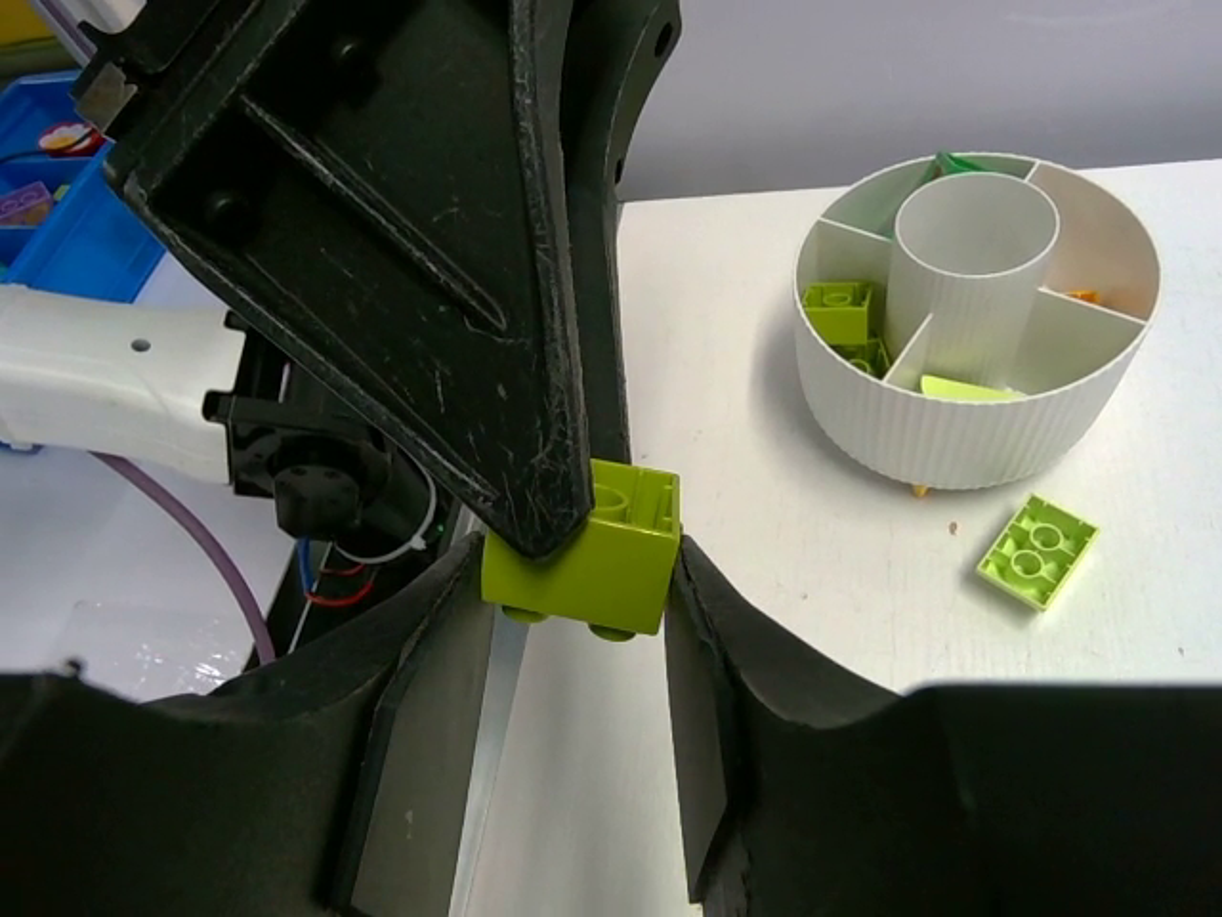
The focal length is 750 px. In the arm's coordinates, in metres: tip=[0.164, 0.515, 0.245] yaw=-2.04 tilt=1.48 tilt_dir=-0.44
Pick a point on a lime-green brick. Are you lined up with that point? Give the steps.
Lime-green brick: at (837, 306)
Spot straight below the gripper: (579, 552)
Error right in the image ≈ 0.086 m
Error up in the image ≈ 0.196 m
Image right, in the arm's axes = (cos(yaw), sin(yaw)) = (cos(-2.04), sin(-2.04)) = (-0.452, -0.892)
Image up, in the arm's axes = (-sin(yaw), cos(yaw)) = (0.892, -0.452)
Move = error right · image right + error up · image up = 0.086 · (-0.452, -0.892) + 0.196 · (0.892, -0.452) = (0.136, -0.165) m
Target = tip + move = (0.164, 0.515) + (0.136, -0.165) = (0.300, 0.350) m
Distance to move = √(0.136² + (-0.165)²) = 0.214 m
Lined up (within 0.02 m)? 0.214 ≥ 0.02, so no
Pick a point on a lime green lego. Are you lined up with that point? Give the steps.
Lime green lego: at (1041, 545)
Spot straight below the gripper: (579, 552)
Error right in the image ≈ 0.164 m
Error up in the image ≈ 0.093 m
Image right, in the arm's axes = (cos(yaw), sin(yaw)) = (cos(-2.04), sin(-2.04)) = (-0.452, -0.892)
Image up, in the arm's axes = (-sin(yaw), cos(yaw)) = (0.892, -0.452)
Move = error right · image right + error up · image up = 0.164 · (-0.452, -0.892) + 0.093 · (0.892, -0.452) = (0.009, -0.188) m
Target = tip + move = (0.164, 0.515) + (0.009, -0.188) = (0.173, 0.327) m
Distance to move = √(0.009² + (-0.188)²) = 0.188 m
Lined up (within 0.02 m)? 0.188 ≥ 0.02, so no
